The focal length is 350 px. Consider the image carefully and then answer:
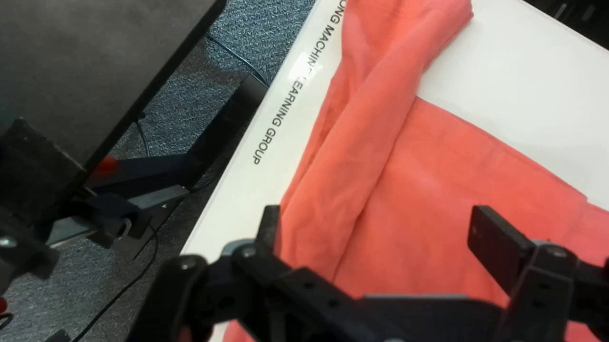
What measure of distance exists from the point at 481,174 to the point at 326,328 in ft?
0.736

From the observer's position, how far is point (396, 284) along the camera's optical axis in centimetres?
27.2

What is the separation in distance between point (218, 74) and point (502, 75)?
97.4 centimetres

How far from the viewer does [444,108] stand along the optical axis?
263 mm

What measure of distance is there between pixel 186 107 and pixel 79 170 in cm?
94.6

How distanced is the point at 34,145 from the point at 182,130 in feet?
3.046

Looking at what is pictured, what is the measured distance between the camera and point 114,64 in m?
0.200

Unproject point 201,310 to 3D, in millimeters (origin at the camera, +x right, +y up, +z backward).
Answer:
(-32, -43, -107)

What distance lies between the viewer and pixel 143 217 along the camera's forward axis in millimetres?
285

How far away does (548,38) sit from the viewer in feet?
0.845

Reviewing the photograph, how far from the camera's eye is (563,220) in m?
0.252

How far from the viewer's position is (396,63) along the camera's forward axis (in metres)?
0.236

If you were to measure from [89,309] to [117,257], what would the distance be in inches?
7.79

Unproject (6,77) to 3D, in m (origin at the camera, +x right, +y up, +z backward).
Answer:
(-0.173, 0.055, -0.201)

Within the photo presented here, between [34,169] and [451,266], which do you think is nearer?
[34,169]

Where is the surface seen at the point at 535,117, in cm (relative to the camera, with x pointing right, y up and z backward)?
(17.2, 4.1, -26.3)

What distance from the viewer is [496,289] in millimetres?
266

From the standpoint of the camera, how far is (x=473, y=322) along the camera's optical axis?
0.086 meters

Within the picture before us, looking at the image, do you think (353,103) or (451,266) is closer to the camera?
(353,103)

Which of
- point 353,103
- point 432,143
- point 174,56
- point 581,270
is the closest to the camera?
point 581,270

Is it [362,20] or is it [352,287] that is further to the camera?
[352,287]

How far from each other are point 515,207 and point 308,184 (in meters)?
0.154

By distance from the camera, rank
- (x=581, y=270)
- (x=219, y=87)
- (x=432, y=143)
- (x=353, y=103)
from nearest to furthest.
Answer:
(x=581, y=270) < (x=353, y=103) < (x=432, y=143) < (x=219, y=87)
